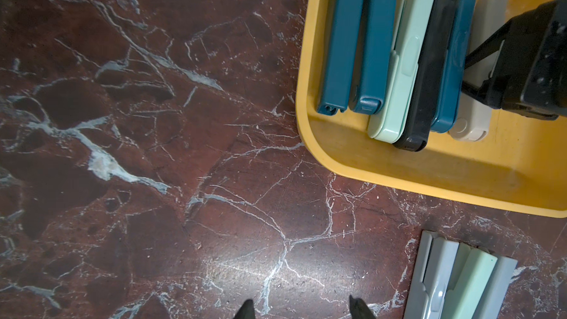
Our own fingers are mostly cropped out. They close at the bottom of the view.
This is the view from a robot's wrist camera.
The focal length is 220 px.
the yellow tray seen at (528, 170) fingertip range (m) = 0.37
